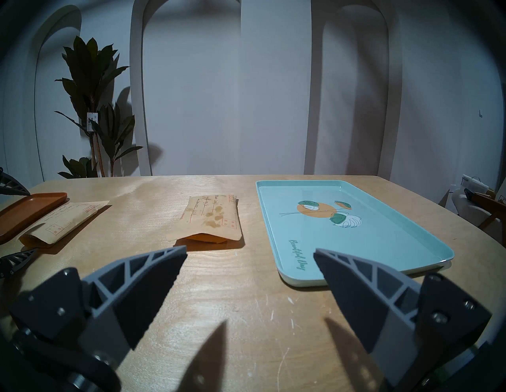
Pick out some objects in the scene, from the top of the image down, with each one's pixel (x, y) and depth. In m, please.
- green potted plant: [91, 69], 0.969 m
- light blue tray: [300, 217], 0.317 m
- brown paper envelope: [213, 219], 0.263 m

